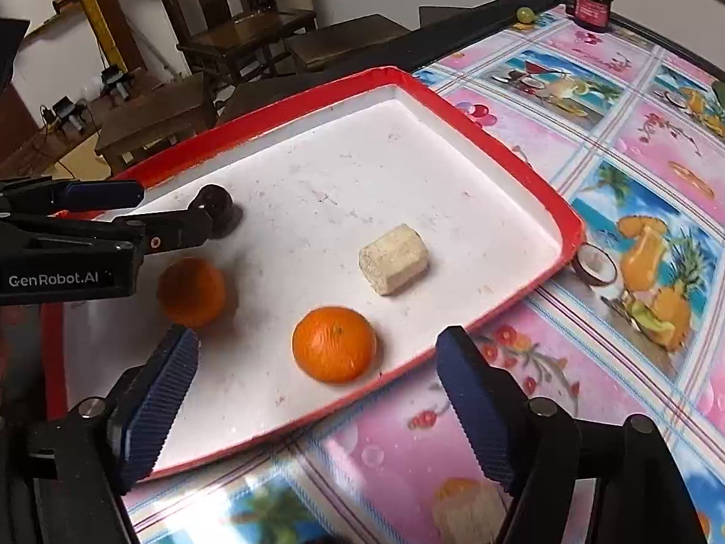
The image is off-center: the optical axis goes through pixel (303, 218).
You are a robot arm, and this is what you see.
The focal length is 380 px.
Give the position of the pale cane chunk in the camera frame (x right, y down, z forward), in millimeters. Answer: 37, 15, 181
